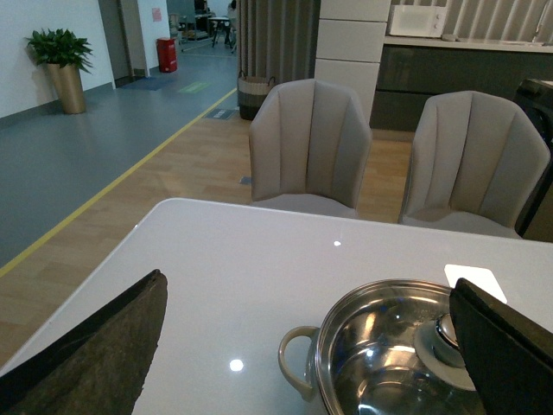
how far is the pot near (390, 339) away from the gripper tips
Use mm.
360
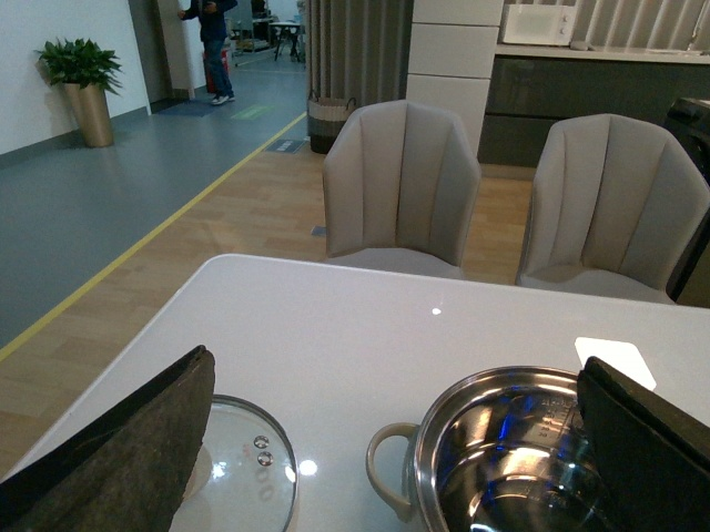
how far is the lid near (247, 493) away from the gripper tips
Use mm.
413
